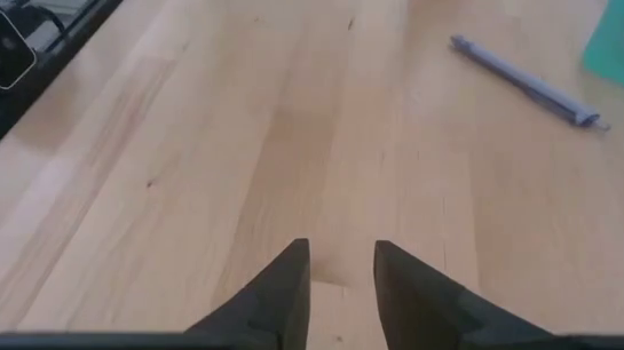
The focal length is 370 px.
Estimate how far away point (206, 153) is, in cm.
25.7
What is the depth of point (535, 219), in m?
0.228
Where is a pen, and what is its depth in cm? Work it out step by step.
Pixel: (579, 114)
Endpoints: (452, 44), (605, 129)
Span in pixels = sqrt((605 - 452)^2 + (129 - 44)^2) = 175 px
Real span: about 13.7 cm
Distance from the camera = focal length * real span / span in pixels = 370 * 13.7 / 175 = 29.0 cm
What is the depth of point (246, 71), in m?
0.308
